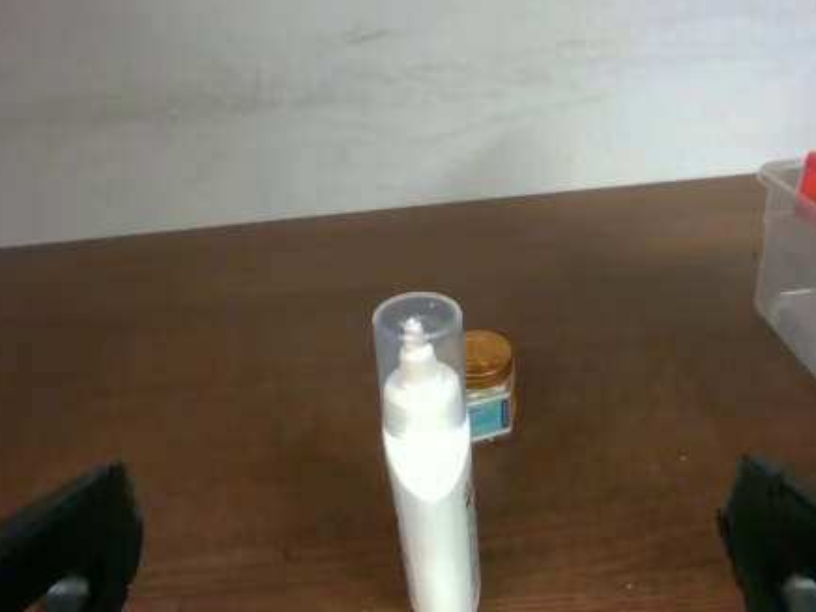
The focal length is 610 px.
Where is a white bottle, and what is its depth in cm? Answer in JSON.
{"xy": [425, 416], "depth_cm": 19.1}
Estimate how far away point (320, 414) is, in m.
0.369
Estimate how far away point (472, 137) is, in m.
0.602
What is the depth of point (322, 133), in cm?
59.5
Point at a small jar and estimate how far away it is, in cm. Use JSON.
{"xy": [487, 349], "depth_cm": 31.7}
